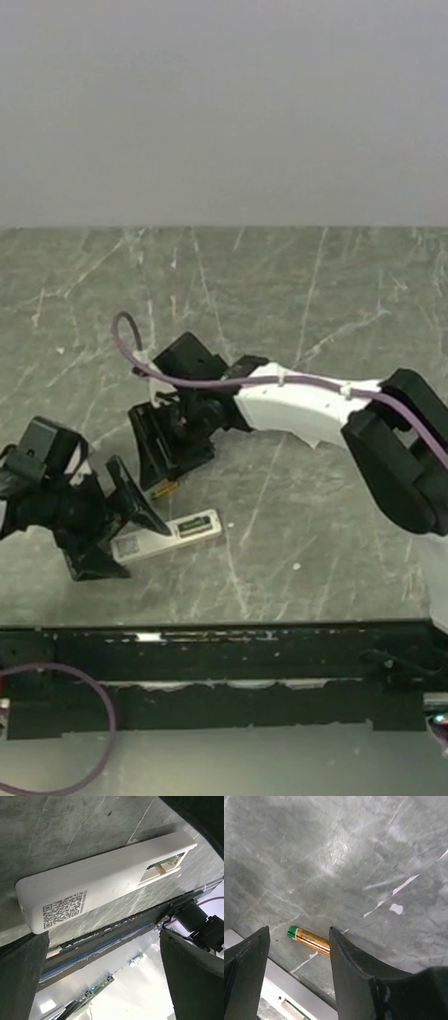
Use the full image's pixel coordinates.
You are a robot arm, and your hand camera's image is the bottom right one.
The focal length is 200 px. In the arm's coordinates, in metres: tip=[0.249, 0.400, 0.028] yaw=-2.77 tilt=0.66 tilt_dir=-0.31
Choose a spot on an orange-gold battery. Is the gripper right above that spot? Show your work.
Orange-gold battery: at (309, 938)
Spot straight below the gripper: (309, 923)
Offset right in the image ≈ 0.002 m
Offset up in the image ≈ -0.012 m
Image right, in the arm's axes = (cos(yaw), sin(yaw)) = (cos(-2.77), sin(-2.77)) = (-0.932, -0.363)
Image up, in the arm's axes = (-sin(yaw), cos(yaw)) = (0.363, -0.932)
Move = offset right * image right + offset up * image up = 0.002 * (-0.932, -0.363) + (-0.012) * (0.363, -0.932) = (-0.006, 0.010) m
New position = tip + move = (0.249, 0.400) + (-0.006, 0.010) = (0.243, 0.410) m
Distance to move = sqrt((-0.006)^2 + 0.010^2) = 0.012 m
Lined up (within 0.02 m)? 0.012 < 0.02, so yes
